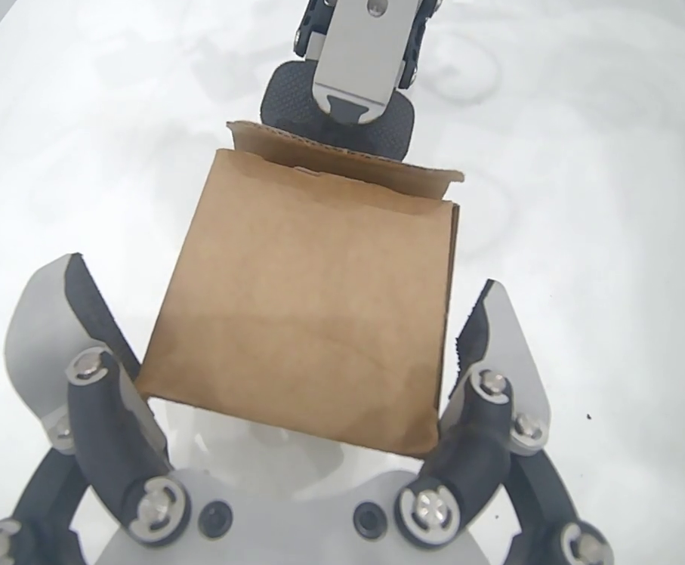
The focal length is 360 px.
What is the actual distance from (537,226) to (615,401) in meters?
0.10

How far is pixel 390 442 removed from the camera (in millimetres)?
104

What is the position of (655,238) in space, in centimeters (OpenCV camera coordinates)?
(19.8, -2.8, 24.0)

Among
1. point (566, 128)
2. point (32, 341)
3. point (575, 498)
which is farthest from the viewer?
point (566, 128)

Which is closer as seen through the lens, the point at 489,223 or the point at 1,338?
the point at 1,338

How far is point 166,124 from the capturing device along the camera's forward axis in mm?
209

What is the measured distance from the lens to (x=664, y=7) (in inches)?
13.47

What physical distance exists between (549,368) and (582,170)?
13.9cm

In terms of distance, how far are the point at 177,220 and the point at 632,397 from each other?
26.0 cm

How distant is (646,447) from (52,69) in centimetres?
41.8

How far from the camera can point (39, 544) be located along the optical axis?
6.0 cm

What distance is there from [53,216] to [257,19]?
0.656 ft

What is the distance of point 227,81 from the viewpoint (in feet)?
0.74

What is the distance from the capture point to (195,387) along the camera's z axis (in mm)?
95

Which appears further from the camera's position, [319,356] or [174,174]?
[174,174]

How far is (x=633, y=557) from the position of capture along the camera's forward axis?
0.17 m

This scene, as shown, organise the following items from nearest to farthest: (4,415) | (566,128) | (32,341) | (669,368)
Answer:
(32,341), (4,415), (669,368), (566,128)

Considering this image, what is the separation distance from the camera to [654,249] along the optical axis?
237 mm

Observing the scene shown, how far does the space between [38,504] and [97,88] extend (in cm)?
24.5

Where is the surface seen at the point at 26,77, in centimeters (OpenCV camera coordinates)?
(-21.1, -13.8, 20.4)

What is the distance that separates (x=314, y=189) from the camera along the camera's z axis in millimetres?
122

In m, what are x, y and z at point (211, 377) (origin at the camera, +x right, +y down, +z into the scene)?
(-0.035, 0.025, 0.094)

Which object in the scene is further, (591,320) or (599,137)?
(599,137)
